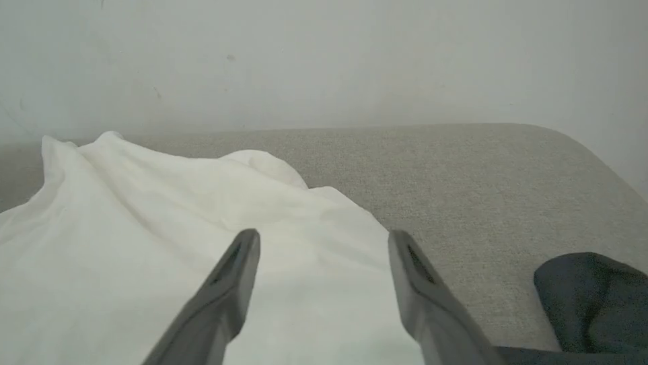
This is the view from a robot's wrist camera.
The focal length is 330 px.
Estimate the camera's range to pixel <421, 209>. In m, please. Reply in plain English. About 0.279 m.
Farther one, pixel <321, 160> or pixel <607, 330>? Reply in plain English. Probably pixel <321, 160>.
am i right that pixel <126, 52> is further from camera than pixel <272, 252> yes
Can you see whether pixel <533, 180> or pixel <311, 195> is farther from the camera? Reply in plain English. Pixel <533, 180>, by depth.
